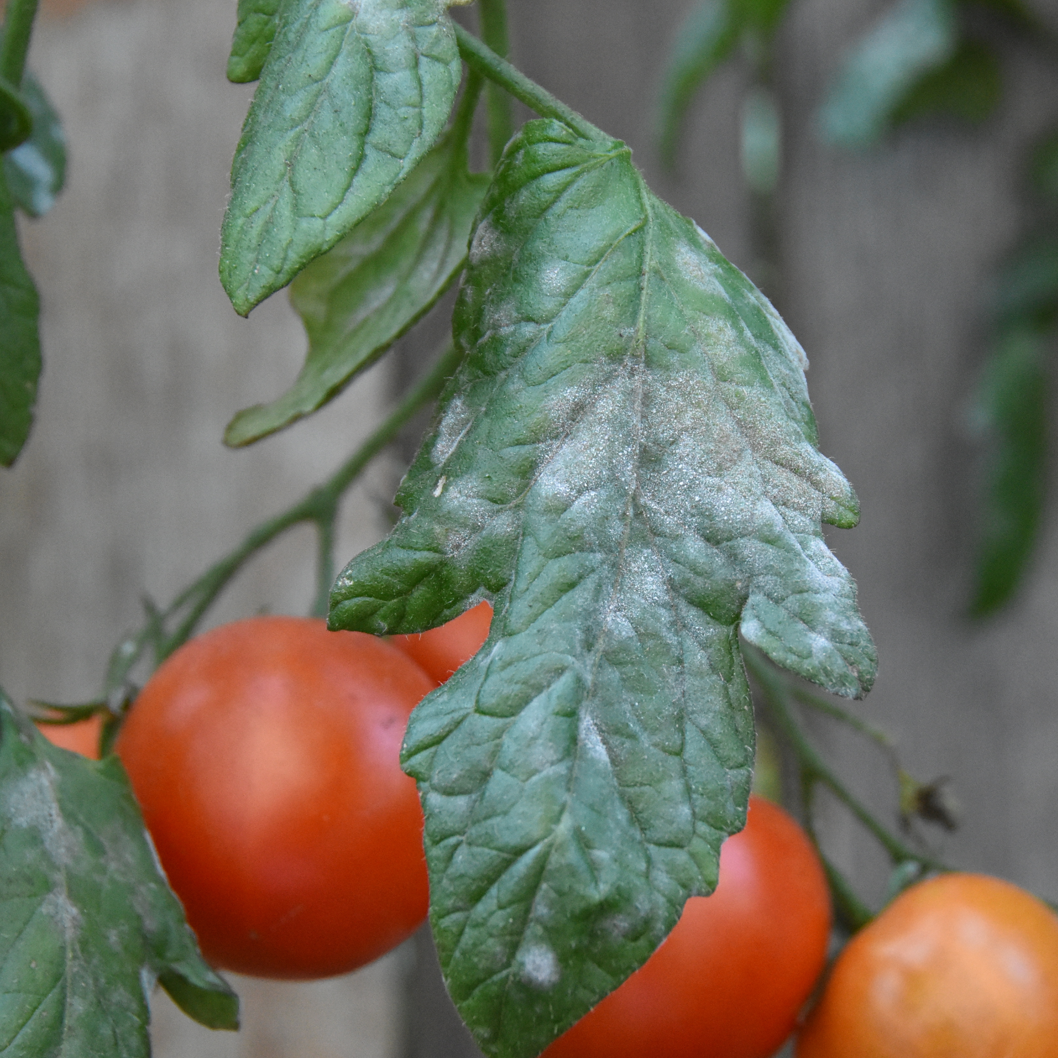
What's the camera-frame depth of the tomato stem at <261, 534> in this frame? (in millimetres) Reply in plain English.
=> It's 205 millimeters away.
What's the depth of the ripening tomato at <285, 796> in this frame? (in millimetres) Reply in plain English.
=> It's 182 millimeters away.
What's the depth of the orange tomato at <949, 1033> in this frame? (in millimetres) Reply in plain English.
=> It's 191 millimeters away.
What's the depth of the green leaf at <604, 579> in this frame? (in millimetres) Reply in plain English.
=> It's 150 millimeters away.
